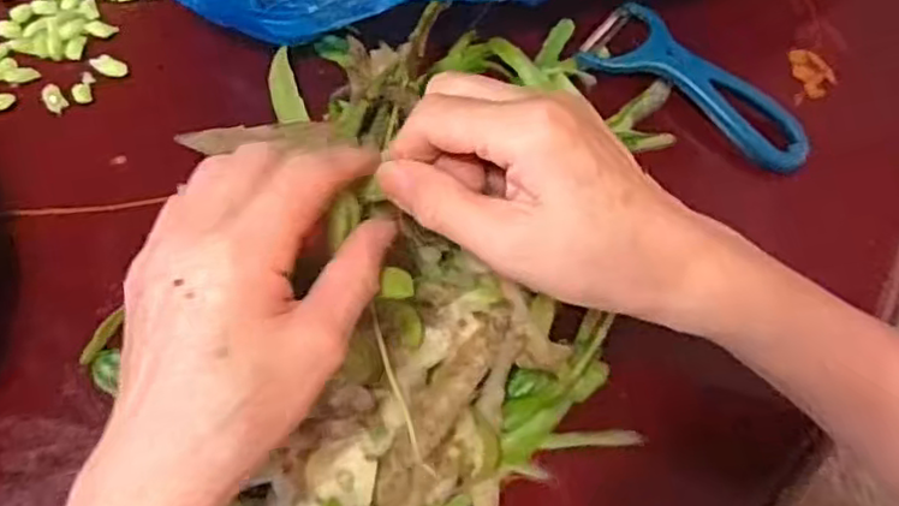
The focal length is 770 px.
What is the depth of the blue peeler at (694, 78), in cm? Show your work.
Endpoints: (593, 32), (810, 152)
Real span ≈ 15.1 cm
Span in the image = √((810 - 593)² + (152 - 32)²) = 248 px
Depth = focal length · real span / span in the image = 770 · 15.1 / 248 = 46.9 cm
